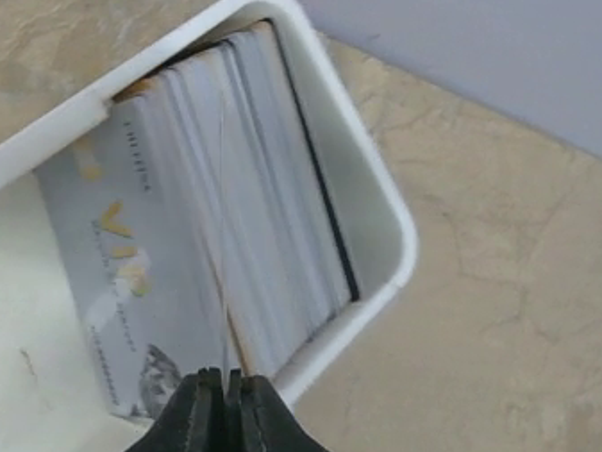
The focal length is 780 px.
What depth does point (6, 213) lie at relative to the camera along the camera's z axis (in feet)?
0.716

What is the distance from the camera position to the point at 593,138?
15.88 inches

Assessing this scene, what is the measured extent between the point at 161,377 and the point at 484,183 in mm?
233

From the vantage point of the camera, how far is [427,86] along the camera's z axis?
346 mm

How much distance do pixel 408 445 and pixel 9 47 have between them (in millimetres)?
220

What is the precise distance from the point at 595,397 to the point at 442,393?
12.1cm

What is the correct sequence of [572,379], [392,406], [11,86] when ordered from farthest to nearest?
[572,379], [392,406], [11,86]

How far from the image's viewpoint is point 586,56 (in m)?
0.308

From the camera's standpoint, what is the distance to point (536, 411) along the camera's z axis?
386mm

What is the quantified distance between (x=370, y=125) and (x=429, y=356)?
102 mm

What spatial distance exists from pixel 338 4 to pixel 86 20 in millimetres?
97

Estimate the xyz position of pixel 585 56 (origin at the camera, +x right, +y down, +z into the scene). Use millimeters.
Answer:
(109, -66, 309)

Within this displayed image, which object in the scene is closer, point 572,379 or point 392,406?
point 392,406

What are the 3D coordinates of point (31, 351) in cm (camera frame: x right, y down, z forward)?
(-7.8, 3.6, 21.9)

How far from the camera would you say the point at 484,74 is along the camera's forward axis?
0.338m

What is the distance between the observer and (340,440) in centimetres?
30.4

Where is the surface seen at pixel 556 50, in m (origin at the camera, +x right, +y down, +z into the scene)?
(0.098, -0.068, 0.306)

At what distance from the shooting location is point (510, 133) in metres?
0.383

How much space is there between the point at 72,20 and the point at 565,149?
27.2cm

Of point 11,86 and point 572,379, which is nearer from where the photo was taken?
point 11,86

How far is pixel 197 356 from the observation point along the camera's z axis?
6.58 inches

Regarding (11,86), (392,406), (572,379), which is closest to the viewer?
(11,86)
